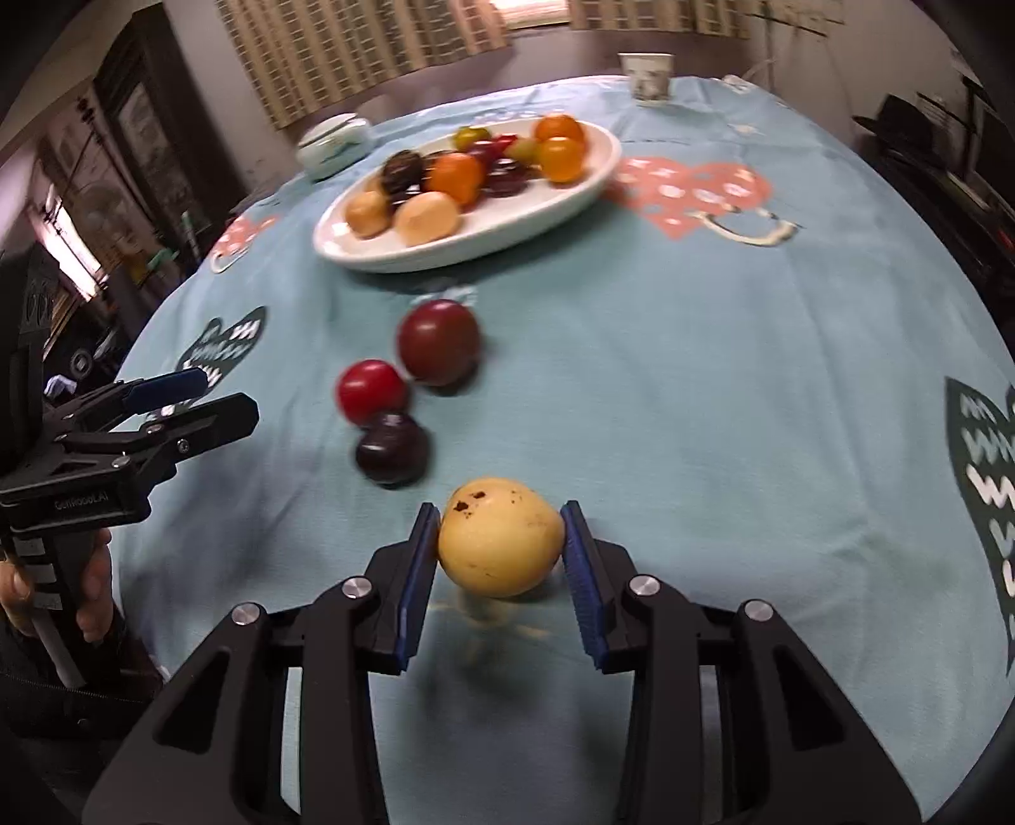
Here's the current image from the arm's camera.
The tablecloth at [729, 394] lies at roughly 142 mm from the camera.
To fit around the yellow fruit, the fingers should spread 34 mm.
